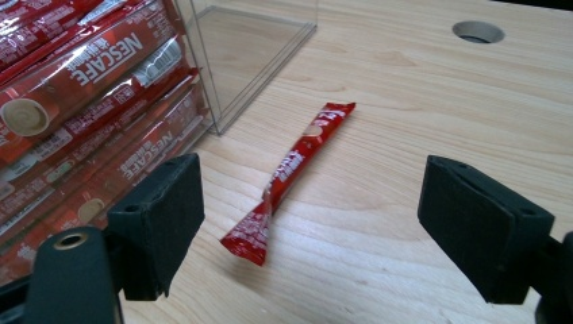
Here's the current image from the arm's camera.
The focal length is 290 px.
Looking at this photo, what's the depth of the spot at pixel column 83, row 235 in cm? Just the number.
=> 6.4
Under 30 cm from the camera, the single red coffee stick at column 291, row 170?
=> yes
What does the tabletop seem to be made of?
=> It looks like pale wood or a wood-effect laminate.
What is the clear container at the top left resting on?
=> the light wooden table
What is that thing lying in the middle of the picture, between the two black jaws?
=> It is a red stick-shaped sachet of instant coffee.
